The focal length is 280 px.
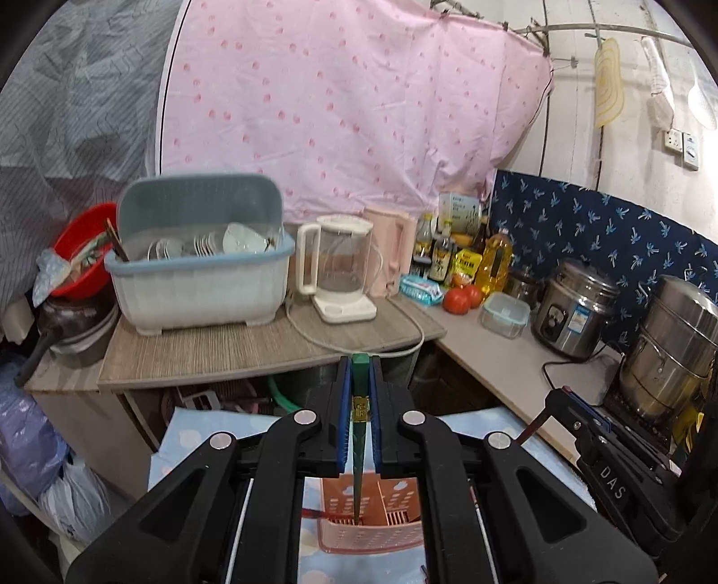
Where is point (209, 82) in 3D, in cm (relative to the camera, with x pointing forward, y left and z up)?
(46.4, 37.6, 52.3)

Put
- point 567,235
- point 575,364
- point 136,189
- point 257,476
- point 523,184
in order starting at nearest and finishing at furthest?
point 257,476 → point 136,189 → point 575,364 → point 567,235 → point 523,184

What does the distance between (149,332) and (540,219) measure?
1324 mm

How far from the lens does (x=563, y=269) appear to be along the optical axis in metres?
0.646

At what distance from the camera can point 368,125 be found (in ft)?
2.383

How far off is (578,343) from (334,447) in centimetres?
84.0

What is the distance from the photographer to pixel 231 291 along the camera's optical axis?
492 mm

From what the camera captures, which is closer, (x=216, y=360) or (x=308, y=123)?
(x=216, y=360)

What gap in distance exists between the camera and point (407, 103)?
0.753 metres

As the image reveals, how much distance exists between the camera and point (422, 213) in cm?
101.5

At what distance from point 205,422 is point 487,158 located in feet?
4.155

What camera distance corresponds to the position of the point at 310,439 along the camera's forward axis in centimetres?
7.5

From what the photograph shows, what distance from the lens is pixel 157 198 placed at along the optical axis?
1.586 ft

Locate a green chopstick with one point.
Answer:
[359,454]

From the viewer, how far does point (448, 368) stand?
0.813m

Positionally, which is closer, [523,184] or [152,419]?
[152,419]

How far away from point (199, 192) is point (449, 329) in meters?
0.737

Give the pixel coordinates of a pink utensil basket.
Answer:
(395, 533)

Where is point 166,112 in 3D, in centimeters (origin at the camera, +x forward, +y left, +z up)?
(44.9, 47.8, 44.4)
